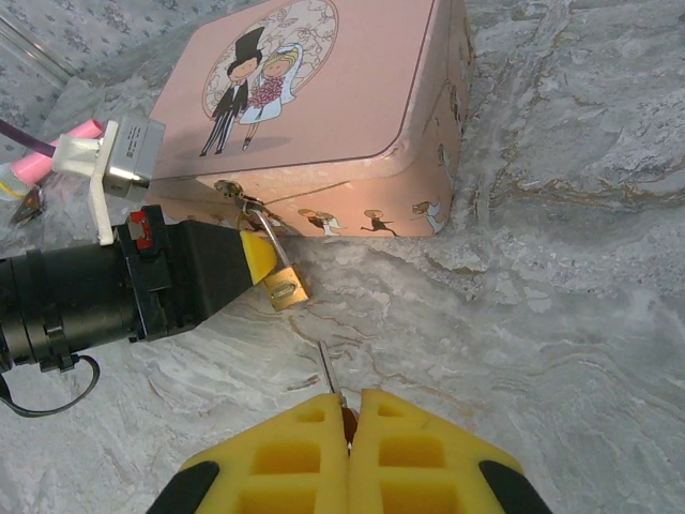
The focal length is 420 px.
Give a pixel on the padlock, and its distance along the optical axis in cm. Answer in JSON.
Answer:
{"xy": [284, 287], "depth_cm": 28.5}

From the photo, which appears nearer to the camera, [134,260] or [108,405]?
[134,260]

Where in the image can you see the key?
(326, 369)

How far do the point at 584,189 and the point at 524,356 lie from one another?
104 millimetres

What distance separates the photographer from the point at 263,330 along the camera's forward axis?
0.301m

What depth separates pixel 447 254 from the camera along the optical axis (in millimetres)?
261

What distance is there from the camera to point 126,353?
35.9 cm

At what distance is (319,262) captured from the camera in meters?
0.305

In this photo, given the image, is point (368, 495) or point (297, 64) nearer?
point (368, 495)

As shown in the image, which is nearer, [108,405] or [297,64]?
[297,64]

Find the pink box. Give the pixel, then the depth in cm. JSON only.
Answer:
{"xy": [321, 117], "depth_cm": 23.4}

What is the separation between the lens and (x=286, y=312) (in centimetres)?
29.9

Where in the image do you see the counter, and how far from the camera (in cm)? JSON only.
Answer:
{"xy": [557, 300], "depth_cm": 22.0}

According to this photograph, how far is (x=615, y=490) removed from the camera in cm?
17.6

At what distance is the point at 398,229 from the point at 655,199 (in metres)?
0.140

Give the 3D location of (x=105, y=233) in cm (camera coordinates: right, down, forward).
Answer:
(-12.8, -1.3, 22.2)

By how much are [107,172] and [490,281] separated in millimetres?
223

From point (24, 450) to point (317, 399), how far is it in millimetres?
417

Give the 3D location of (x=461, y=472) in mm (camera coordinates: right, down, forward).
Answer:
(17, 31, 60)

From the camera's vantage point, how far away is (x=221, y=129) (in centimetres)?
28.1

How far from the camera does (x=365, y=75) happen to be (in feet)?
0.762
